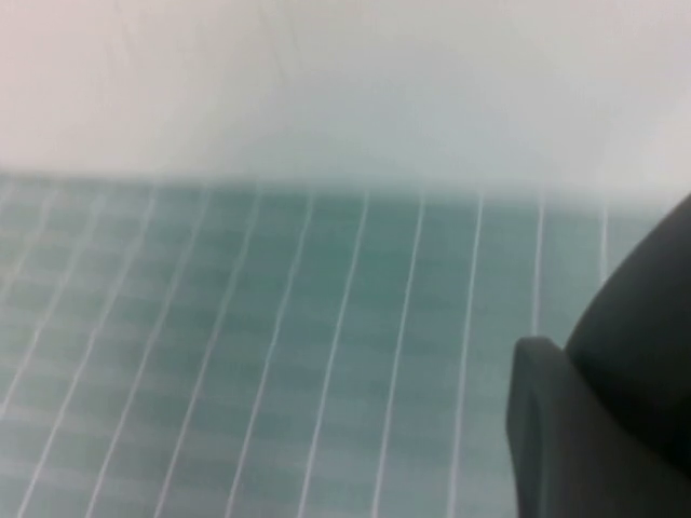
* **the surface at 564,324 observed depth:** 0.501m
